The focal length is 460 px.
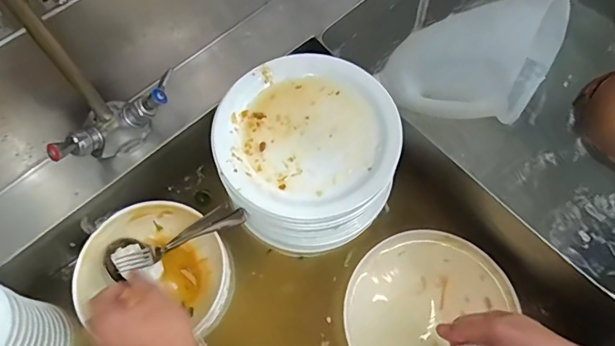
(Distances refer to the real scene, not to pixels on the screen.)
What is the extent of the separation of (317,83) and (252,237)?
23.7 cm

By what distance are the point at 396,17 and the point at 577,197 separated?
15.13 inches

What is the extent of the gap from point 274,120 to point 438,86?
9.65 inches

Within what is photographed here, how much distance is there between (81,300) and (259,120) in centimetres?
31.3

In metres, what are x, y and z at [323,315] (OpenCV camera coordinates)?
(0.021, 0.193, 0.628)

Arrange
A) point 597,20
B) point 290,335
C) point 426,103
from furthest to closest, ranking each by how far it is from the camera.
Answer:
point 597,20
point 426,103
point 290,335

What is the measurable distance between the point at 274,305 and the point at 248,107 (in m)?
0.265

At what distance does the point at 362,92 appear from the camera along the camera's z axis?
0.604 meters

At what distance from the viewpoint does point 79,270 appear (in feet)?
1.879

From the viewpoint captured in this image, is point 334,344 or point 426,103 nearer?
point 334,344

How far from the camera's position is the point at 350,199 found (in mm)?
554

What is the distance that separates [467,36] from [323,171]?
0.271m

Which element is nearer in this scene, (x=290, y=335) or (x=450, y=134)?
(x=290, y=335)

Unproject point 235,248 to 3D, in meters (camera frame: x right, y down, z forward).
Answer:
(-0.103, 0.107, 0.659)

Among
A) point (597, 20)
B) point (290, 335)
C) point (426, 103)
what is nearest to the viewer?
point (290, 335)

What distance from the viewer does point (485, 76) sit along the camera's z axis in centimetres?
63.2

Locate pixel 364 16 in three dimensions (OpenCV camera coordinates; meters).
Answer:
(0.094, -0.257, 0.757)

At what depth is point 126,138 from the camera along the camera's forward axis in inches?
22.28

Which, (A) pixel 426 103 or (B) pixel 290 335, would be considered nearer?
(B) pixel 290 335

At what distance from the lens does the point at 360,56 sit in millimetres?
783

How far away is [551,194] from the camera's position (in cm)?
63.2

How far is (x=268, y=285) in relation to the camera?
0.635 meters

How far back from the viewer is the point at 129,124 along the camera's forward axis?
0.564 m
